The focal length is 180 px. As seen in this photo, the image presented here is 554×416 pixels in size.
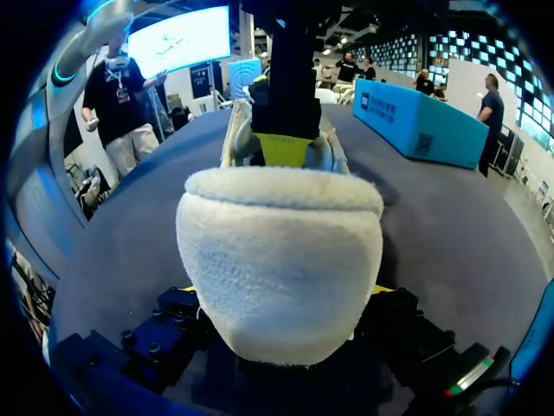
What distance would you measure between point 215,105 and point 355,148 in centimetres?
416.5

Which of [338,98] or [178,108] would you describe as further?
[178,108]

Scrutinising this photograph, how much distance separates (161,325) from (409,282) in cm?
17.7

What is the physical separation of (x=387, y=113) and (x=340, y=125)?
13.9cm

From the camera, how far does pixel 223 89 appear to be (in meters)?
3.414

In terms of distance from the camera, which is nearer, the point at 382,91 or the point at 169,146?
the point at 382,91

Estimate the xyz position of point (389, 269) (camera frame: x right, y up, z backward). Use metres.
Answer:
(0.090, -0.051, -0.140)

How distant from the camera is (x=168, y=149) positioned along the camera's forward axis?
389 mm

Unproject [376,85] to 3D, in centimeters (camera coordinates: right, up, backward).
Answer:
(23.0, 33.6, -35.2)

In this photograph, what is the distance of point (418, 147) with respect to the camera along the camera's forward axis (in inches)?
11.10

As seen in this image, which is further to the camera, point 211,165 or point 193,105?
point 193,105

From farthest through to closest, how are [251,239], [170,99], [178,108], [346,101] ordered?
[178,108]
[170,99]
[346,101]
[251,239]

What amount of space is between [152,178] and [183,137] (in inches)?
9.71

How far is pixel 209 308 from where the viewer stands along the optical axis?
53 mm

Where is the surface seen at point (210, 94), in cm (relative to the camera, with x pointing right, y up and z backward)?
(-193.5, 292.8, -352.9)

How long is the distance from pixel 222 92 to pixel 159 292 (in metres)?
4.649

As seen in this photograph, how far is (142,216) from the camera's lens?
0.200 m

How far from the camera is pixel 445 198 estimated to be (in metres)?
0.210

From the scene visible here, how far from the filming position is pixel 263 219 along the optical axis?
41 millimetres

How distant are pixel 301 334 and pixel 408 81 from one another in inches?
276.31

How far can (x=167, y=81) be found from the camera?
8.137ft

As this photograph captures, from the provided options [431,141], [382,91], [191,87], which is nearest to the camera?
[431,141]

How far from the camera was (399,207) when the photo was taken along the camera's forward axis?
199 millimetres
